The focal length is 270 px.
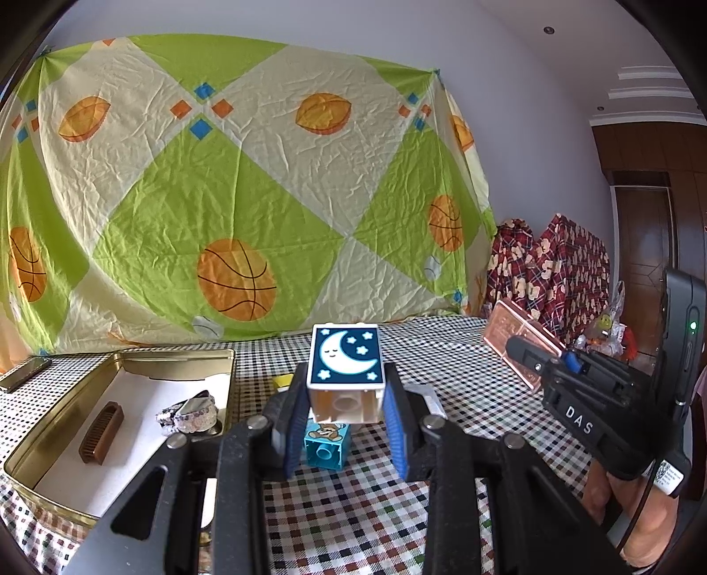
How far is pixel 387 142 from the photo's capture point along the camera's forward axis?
0.578 metres

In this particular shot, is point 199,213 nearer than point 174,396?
No

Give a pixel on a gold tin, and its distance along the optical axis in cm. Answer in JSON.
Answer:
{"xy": [132, 358], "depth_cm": 29.5}

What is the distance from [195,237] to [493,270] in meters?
0.853

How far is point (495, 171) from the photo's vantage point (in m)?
0.757

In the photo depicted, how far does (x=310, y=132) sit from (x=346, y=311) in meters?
0.402

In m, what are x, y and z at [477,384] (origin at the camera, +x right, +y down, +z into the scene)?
(0.186, 0.115, 0.334)

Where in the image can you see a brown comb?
(101, 431)

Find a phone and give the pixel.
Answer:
(24, 373)

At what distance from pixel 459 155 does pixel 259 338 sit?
2.519ft

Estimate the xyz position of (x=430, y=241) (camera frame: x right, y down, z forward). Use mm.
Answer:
(221, -158, 667)

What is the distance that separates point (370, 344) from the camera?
11.9 cm

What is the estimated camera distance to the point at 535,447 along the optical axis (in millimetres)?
182

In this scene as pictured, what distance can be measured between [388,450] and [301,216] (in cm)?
44.3

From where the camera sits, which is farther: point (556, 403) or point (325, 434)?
point (325, 434)

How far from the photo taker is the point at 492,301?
792 millimetres

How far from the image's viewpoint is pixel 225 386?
1.025 feet

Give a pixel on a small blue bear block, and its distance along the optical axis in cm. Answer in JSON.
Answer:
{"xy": [327, 444], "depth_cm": 19.2}

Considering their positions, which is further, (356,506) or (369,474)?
(369,474)

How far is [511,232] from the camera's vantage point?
828 millimetres

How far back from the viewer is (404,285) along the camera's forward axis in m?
0.647
